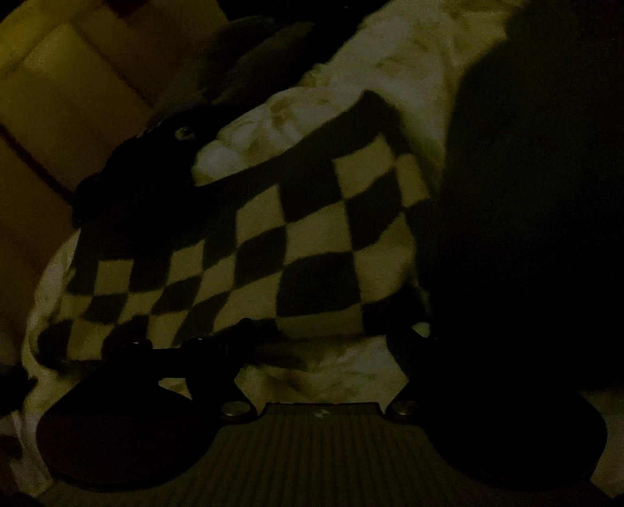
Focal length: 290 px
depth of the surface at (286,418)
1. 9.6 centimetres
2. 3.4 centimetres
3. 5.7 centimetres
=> 3
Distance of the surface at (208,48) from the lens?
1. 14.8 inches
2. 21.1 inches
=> 2
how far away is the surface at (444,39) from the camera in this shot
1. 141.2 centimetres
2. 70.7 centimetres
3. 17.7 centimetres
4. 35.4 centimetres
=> 4
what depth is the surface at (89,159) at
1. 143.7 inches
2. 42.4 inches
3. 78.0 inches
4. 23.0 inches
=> 2
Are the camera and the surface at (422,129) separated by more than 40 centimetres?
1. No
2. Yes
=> 1
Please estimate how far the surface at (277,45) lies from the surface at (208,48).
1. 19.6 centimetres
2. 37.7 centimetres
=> 1
